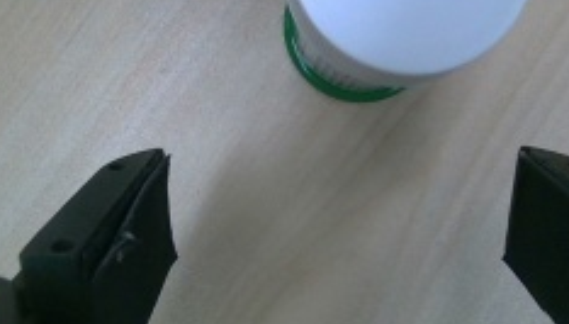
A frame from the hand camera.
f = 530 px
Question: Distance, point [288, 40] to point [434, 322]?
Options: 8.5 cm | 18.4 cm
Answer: 8.5 cm

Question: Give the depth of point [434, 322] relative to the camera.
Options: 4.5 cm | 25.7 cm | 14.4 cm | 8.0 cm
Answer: 14.4 cm

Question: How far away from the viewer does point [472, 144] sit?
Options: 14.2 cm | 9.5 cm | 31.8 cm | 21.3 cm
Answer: 14.2 cm

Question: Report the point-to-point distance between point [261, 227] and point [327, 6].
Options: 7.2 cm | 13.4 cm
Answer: 7.2 cm

